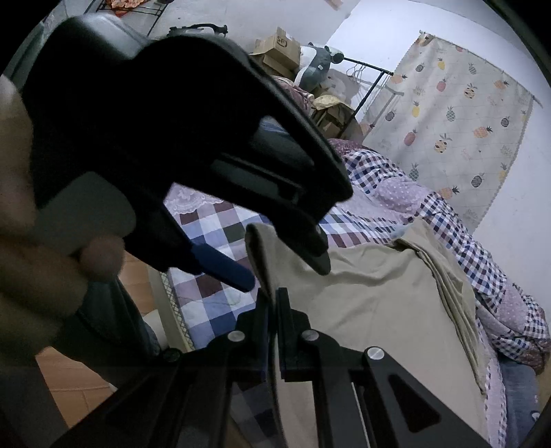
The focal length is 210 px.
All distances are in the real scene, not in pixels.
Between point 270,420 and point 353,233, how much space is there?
29.0cm

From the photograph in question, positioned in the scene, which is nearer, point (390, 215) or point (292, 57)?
point (390, 215)

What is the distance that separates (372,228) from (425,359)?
0.383 m

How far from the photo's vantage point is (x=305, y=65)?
3.882ft

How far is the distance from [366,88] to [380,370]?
1.955 m

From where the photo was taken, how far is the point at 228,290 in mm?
199

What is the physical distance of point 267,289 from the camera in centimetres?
11.6

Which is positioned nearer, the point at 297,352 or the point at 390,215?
the point at 297,352

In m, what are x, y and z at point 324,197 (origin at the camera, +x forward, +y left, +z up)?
(0.080, -0.020, 0.016)

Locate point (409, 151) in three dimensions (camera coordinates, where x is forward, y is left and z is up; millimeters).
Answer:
(1161, -958, 612)

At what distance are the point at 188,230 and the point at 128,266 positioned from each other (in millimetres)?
554

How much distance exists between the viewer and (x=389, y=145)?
126.2 centimetres

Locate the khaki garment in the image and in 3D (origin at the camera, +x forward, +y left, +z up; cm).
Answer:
(372, 303), at (21.6, -11.5, -7.3)

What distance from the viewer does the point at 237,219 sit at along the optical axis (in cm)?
25.2

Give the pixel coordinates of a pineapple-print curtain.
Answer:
[457, 127]

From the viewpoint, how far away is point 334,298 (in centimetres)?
20.0

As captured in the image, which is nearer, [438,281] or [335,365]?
[335,365]

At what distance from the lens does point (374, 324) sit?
19.3cm

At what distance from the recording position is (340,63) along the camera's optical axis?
1.262 meters
